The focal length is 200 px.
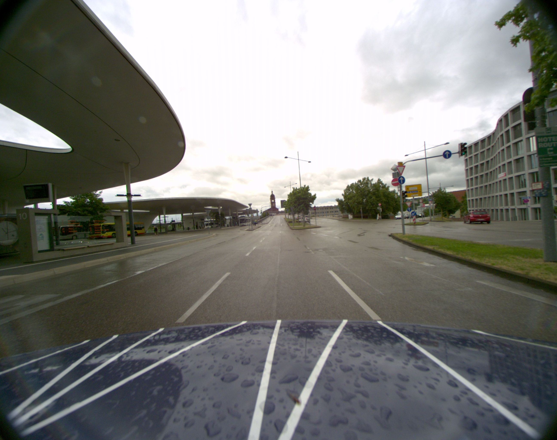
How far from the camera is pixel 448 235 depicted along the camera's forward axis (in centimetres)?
1403

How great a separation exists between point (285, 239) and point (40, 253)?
14.6 m

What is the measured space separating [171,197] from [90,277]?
4035 centimetres

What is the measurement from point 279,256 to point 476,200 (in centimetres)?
8665

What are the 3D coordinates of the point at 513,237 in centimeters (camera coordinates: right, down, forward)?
(1387, 93, 1162)

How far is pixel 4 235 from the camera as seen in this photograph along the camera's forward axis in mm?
13312

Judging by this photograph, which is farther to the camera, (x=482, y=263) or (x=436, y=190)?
(x=436, y=190)

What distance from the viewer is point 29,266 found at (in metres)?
8.80

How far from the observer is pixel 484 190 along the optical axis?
60.0 m

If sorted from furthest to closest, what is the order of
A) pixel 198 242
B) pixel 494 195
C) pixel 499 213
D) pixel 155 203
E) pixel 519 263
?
pixel 494 195, pixel 499 213, pixel 155 203, pixel 198 242, pixel 519 263

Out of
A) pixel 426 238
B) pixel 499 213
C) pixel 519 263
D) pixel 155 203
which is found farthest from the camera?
pixel 499 213

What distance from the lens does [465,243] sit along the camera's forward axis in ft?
32.0

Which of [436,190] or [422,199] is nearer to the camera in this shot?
[422,199]

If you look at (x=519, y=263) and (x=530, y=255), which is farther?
(x=530, y=255)

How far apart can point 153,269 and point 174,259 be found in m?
1.82

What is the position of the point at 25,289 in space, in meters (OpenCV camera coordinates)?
(-7.29, 1.92, 5.61)

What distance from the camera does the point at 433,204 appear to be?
33.1 meters

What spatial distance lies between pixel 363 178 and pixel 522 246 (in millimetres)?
52101

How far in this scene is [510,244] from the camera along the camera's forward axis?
31.5 feet

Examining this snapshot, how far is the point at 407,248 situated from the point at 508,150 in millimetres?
61949

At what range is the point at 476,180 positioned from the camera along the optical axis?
64819 millimetres

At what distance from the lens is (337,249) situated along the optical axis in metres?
10.6

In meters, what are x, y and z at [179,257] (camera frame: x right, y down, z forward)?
(-5.12, 1.78, 9.97)
